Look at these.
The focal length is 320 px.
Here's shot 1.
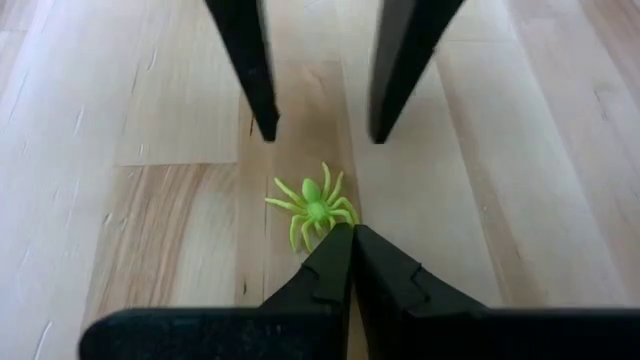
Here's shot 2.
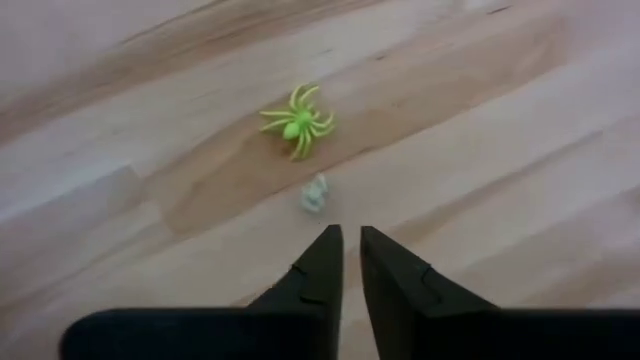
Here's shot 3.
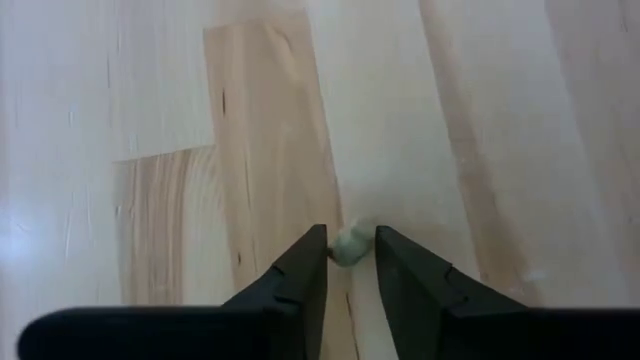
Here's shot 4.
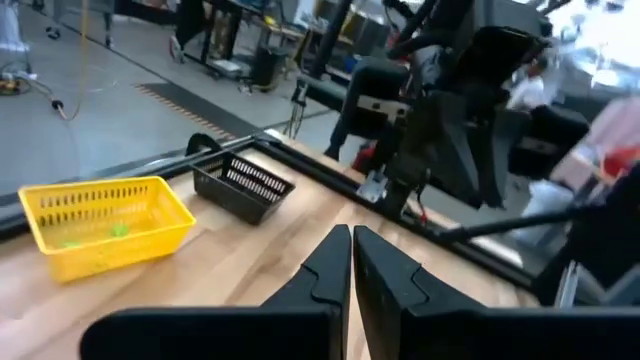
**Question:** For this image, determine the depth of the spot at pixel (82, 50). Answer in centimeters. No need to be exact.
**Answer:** Approx. 344 cm

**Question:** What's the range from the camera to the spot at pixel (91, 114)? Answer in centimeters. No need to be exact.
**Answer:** Approx. 239 cm

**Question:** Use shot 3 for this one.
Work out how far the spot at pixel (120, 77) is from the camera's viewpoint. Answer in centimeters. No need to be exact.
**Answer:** Approx. 13 cm

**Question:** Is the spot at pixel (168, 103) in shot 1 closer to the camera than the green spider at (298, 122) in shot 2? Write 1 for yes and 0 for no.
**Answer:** 1

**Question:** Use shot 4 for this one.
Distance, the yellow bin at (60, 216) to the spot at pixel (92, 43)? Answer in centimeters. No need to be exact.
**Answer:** Approx. 443 cm

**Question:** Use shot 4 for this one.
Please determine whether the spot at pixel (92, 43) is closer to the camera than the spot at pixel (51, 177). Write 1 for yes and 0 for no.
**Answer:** 0

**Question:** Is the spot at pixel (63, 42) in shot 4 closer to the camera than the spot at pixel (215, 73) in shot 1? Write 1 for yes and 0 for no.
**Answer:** 0

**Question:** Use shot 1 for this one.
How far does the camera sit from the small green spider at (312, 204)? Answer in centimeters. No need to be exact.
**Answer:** Approx. 11 cm

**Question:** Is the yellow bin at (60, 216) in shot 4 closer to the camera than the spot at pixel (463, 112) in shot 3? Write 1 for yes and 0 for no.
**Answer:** 0

